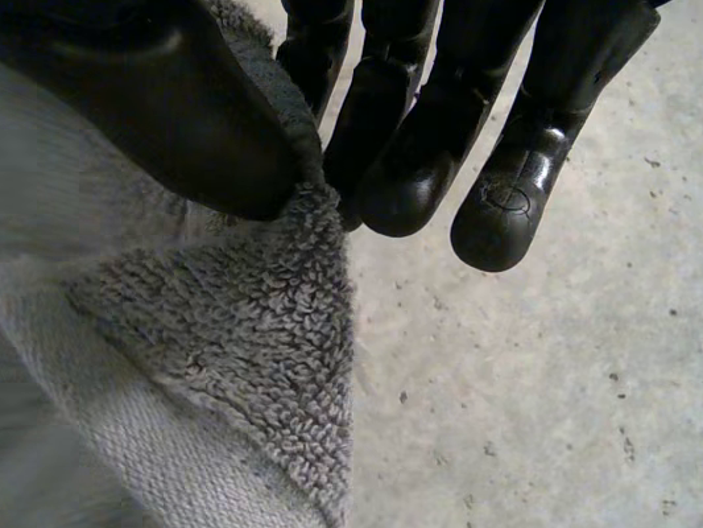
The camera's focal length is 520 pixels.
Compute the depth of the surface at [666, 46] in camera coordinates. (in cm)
Looks like 125.8 cm.
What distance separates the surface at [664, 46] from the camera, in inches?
49.5 in or so.
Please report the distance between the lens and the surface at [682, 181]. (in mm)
It's about 1105 mm away.
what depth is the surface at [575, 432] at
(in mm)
Roughly 788 mm.
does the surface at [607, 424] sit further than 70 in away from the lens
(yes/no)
No.
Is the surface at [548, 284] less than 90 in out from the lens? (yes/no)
Yes.
